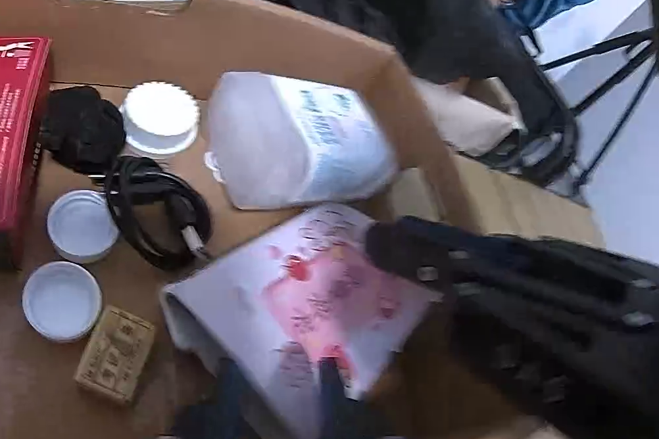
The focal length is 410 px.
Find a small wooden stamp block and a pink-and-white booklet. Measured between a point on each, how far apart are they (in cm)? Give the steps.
Small wooden stamp block: at (114, 353), depth ~ 13.0 cm
Pink-and-white booklet: at (299, 300), depth ~ 14.8 cm
Difference in the image plane ~ 6.7 cm
Depth difference = 14.8 - 13.0 = 1.8 cm
Distance = sqrt(difference in the image plane**2 + depth difference**2) = sqrt(6.7**2 + 1.8**2) = 6.9 cm
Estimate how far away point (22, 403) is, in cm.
11.7
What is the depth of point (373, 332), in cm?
15.1
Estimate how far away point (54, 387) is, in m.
0.124
